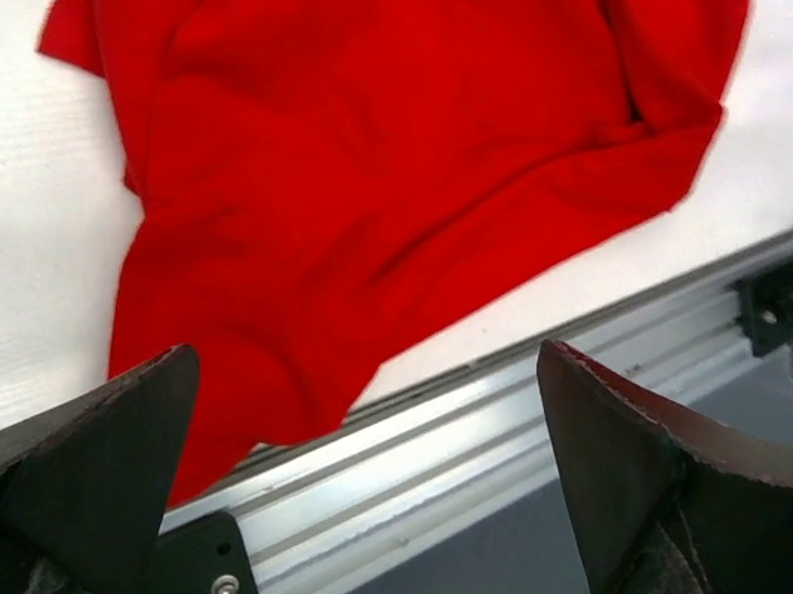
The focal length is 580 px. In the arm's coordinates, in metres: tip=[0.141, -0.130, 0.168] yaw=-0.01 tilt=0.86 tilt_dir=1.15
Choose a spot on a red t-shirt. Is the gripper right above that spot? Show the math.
Red t-shirt: at (393, 99)
Going straight down, the gripper lands at: (252, 281)
Offset right in the picture ≈ 0.075 m
Offset up in the picture ≈ 0.094 m
Picture right, in the arm's axes = (cos(yaw), sin(yaw)) = (cos(-0.01), sin(-0.01)) = (1.000, -0.010)
Picture up, in the arm's axes = (-sin(yaw), cos(yaw)) = (0.010, 1.000)
Move = offset right × picture right + offset up × picture up = 0.075 × (1.000, -0.010) + 0.094 × (0.010, 1.000) = (0.076, 0.093) m
Goal = tip + move = (0.141, -0.130) + (0.076, 0.093) = (0.217, -0.037) m
Distance to move = √(0.076² + 0.093²) = 0.120 m
Lined up (within 0.02 m)? 0.120 ≥ 0.02, so no
